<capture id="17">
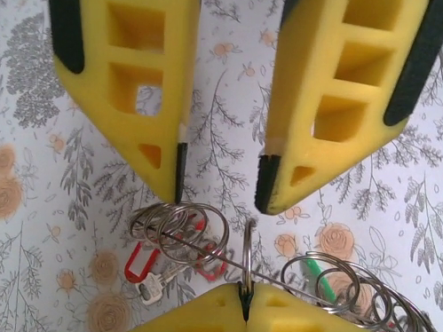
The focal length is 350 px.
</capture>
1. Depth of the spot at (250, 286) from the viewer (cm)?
About 8.6cm.
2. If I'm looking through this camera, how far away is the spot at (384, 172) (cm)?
About 27.0cm.
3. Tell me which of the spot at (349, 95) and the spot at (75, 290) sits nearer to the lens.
The spot at (349, 95).
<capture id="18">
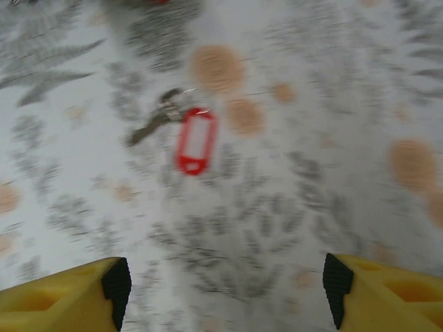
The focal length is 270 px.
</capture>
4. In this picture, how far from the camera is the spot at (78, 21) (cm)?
About 19.1cm.
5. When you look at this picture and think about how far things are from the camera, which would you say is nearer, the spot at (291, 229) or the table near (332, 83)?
The spot at (291, 229).
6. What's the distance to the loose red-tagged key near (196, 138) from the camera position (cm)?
About 18.5cm.
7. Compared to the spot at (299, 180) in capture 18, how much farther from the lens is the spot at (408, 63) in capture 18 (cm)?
About 4.1cm.
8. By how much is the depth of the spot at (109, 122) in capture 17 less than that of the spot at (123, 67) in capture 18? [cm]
11.5cm.
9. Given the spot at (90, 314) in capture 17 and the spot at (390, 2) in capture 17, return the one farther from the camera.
The spot at (90, 314) in capture 17.
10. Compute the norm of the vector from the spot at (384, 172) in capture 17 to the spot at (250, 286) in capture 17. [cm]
About 22.3cm.
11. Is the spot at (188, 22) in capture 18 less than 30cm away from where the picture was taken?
Yep.
